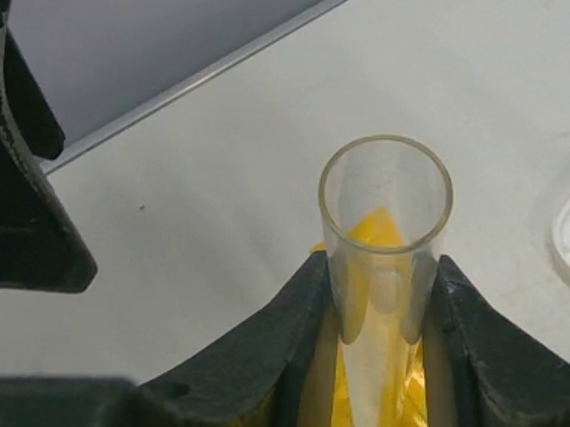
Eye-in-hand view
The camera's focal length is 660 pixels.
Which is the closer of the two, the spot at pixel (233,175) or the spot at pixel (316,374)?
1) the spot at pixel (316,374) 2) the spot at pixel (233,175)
1
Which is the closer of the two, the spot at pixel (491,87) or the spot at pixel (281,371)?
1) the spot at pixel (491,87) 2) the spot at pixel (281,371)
2
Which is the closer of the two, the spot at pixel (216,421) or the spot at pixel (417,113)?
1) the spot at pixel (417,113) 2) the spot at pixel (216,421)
2
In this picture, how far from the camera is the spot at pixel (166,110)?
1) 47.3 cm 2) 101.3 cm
1
